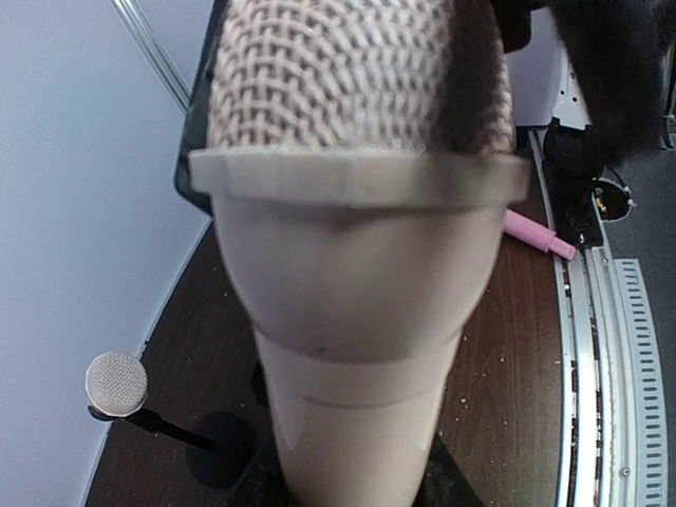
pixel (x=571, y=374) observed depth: 13.4 in
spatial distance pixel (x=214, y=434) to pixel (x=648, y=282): 24.5 in
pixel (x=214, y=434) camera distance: 16.9 in
